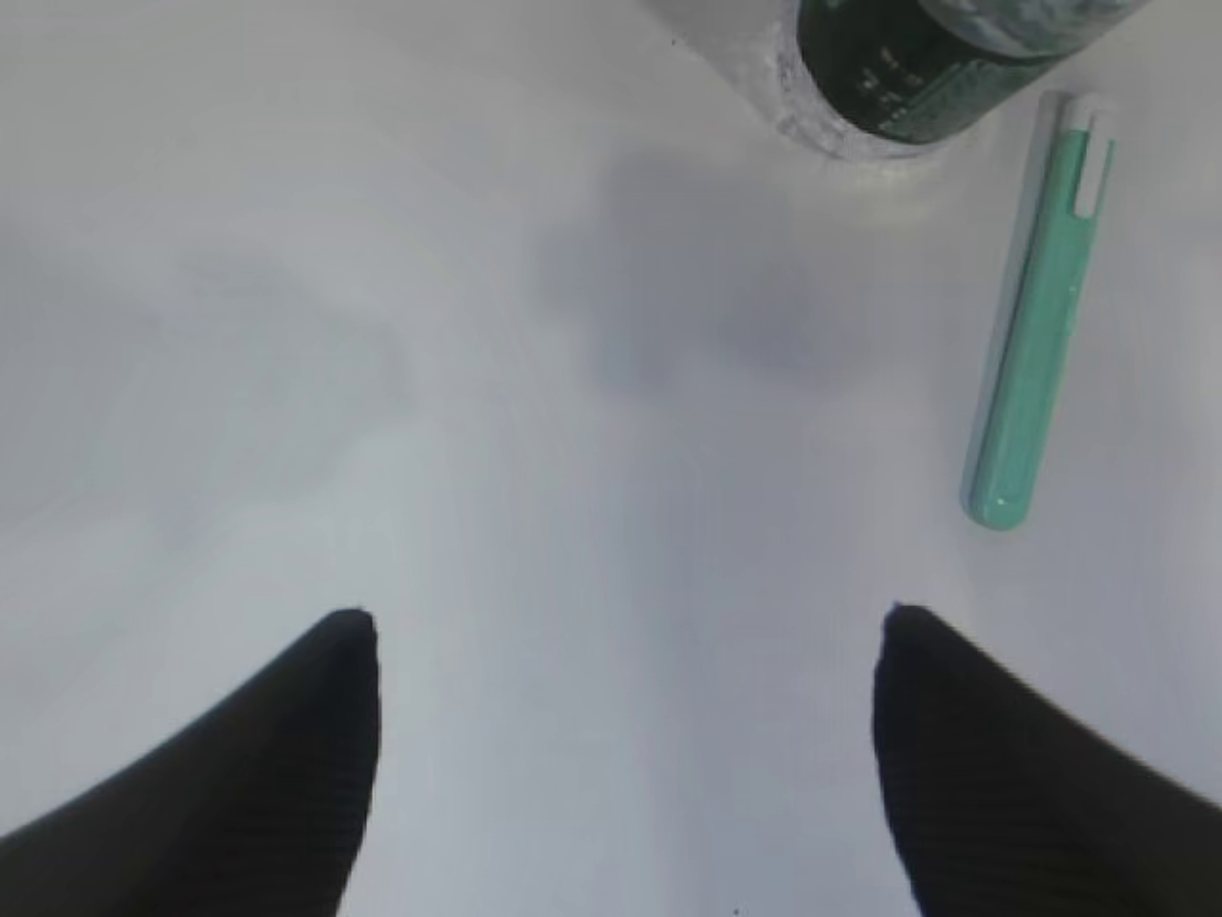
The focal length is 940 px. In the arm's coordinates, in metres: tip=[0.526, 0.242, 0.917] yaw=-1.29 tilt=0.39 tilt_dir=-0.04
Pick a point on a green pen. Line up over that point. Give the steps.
Green pen: at (1037, 316)
Where the gripper would land: (556, 554)
Offset right in the picture ≈ 0.136 m
Offset up in the picture ≈ 0.069 m
Picture right, in the arm's axes = (cos(yaw), sin(yaw)) = (cos(-1.29), sin(-1.29)) = (0.277, -0.961)
Picture up, in the arm's axes = (-sin(yaw), cos(yaw)) = (0.961, 0.277)
Move = offset right × picture right + offset up × picture up = 0.136 × (0.277, -0.961) + 0.069 × (0.961, 0.277) = (0.104, -0.112) m
Goal = tip + move = (0.526, 0.242) + (0.104, -0.112) = (0.630, 0.130) m
Distance to move = √(0.104² + (-0.112)²) = 0.153 m
Lined up before the move (within 0.02 m)? 0.153 ≥ 0.02, so no
